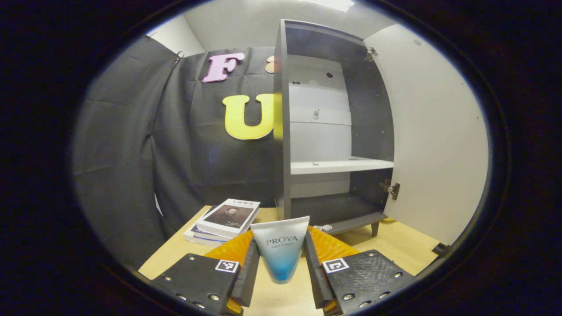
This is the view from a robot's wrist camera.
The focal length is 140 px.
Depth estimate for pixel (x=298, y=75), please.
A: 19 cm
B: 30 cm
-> B
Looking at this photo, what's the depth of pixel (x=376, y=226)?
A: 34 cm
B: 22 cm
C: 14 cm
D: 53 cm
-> B
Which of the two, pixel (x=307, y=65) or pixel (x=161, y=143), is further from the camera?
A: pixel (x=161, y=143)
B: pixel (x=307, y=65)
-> A
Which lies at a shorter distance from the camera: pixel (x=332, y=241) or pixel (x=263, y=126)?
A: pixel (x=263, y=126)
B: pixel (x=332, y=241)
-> B
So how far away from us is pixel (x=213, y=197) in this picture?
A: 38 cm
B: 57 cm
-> B
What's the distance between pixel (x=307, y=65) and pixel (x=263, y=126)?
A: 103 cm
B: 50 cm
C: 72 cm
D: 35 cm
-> D
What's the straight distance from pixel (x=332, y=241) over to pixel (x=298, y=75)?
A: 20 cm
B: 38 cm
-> B
